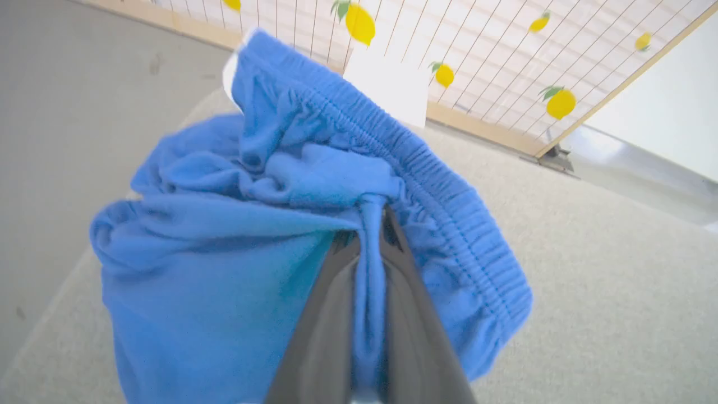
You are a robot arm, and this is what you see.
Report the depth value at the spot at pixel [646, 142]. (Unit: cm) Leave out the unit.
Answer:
97
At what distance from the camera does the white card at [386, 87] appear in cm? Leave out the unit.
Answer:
70
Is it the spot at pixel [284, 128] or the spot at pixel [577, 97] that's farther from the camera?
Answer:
spot at pixel [577, 97]
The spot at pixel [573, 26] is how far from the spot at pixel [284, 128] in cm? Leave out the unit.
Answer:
77
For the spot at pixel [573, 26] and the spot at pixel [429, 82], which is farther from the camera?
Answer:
spot at pixel [429, 82]
